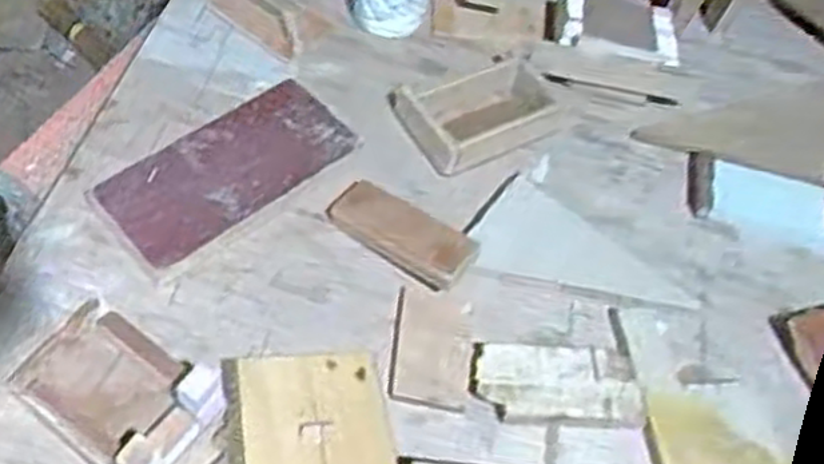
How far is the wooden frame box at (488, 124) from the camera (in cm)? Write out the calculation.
Opposite edges: (407, 135), (546, 81)
Real size ≈ 12.1 cm
Size in the image = √((546 − 407)² + (135 − 81)²) = 149 px
Focal length ≈ 920 px
Depth = focal length × real size / size in the image = 920 × 12.1 / 149 = 74.7 cm
